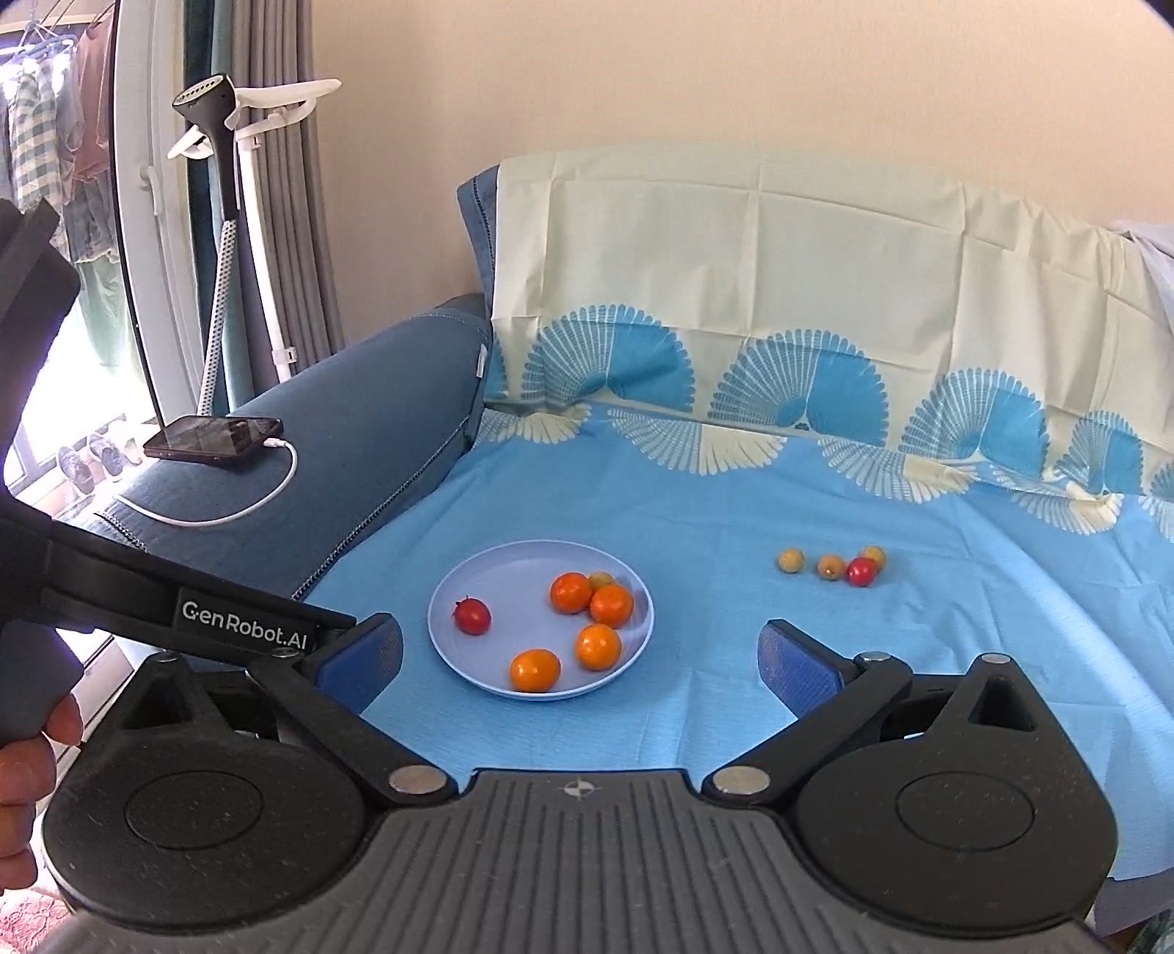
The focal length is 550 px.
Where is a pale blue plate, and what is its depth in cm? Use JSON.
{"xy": [514, 573], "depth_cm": 52.8}
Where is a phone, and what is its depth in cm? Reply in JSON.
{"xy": [217, 439], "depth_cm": 43.6}
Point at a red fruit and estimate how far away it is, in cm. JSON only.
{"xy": [472, 615], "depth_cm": 46.1}
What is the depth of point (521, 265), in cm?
77.4
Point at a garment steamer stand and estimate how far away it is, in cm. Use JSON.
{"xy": [221, 147], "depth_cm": 60.7}
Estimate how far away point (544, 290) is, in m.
0.77
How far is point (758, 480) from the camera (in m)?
0.68
